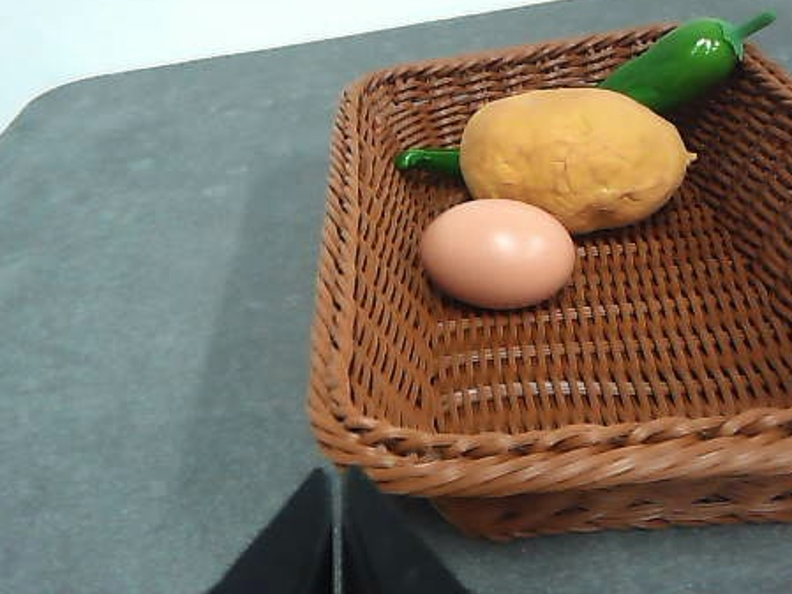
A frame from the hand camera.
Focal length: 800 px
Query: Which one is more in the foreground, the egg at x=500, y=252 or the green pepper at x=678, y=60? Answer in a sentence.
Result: That would be the egg.
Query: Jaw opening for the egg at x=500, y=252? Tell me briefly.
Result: Somewhere near 5.9 cm.
